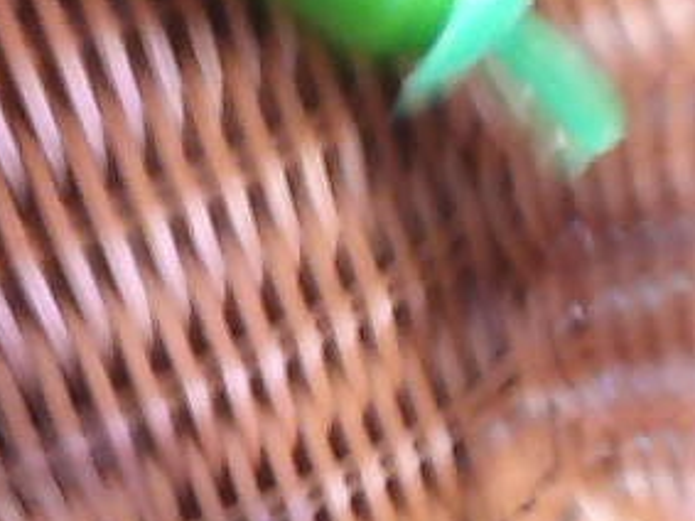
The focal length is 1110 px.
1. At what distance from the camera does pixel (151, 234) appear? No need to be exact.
The camera sees pixel (151, 234) at a depth of 6 inches.
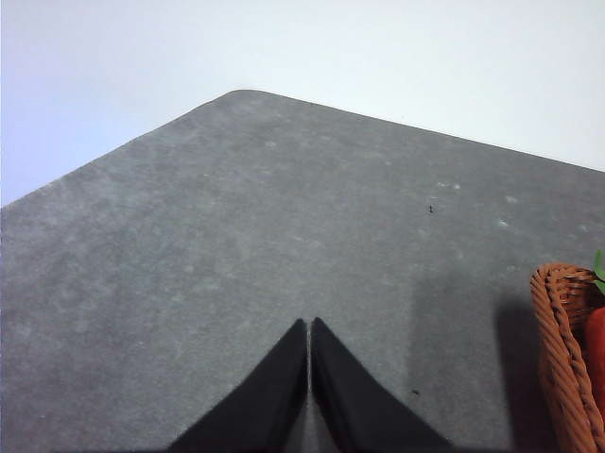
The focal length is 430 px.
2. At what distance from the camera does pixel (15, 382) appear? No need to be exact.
The camera sees pixel (15, 382) at a depth of 9 inches.
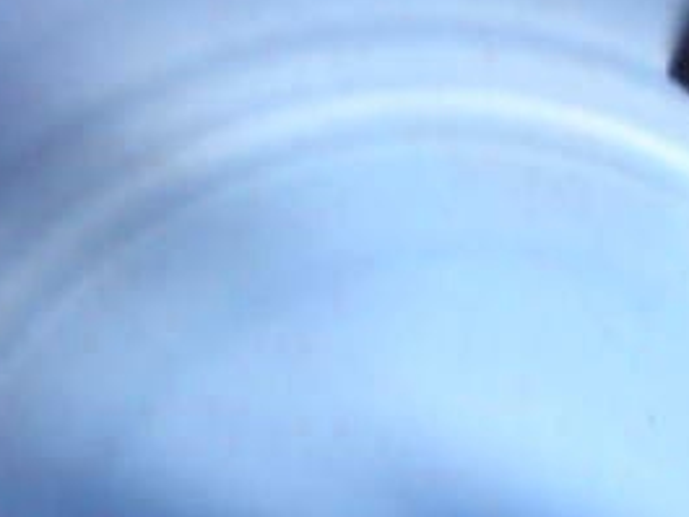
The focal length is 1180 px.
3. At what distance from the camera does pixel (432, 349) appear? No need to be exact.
The camera sees pixel (432, 349) at a depth of 6 inches.
